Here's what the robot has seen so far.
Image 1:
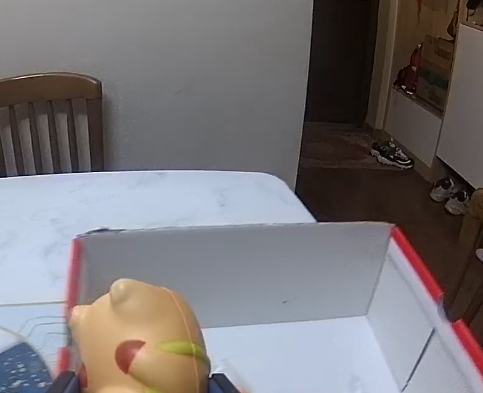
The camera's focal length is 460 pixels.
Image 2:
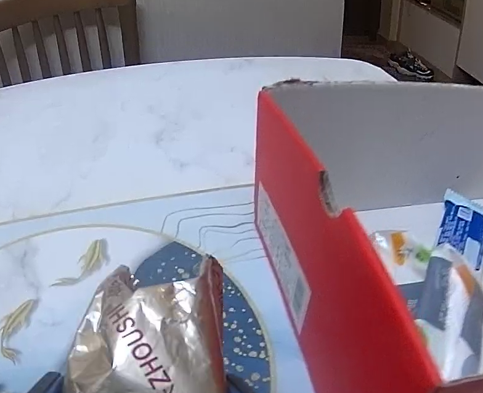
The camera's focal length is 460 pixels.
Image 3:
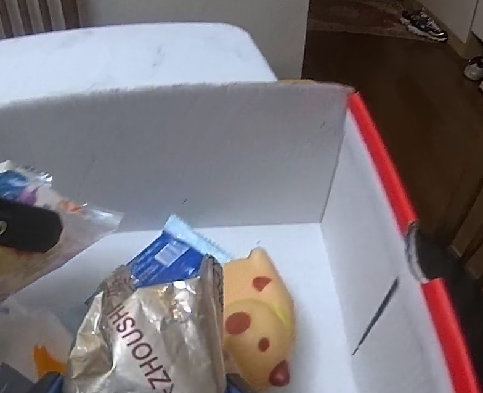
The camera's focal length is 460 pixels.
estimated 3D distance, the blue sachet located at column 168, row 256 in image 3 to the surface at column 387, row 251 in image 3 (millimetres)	131
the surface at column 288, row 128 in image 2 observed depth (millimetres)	243
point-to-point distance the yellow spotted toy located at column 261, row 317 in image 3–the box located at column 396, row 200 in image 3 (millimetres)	81
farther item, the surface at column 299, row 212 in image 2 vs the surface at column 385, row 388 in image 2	surface at column 299, row 212 in image 2
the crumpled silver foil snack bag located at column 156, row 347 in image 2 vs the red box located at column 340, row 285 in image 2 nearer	crumpled silver foil snack bag
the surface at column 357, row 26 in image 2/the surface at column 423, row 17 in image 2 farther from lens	surface at column 357, row 26 in image 2
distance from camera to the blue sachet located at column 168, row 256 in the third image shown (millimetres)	272
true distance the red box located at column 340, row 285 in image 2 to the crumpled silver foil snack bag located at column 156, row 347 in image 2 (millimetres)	103
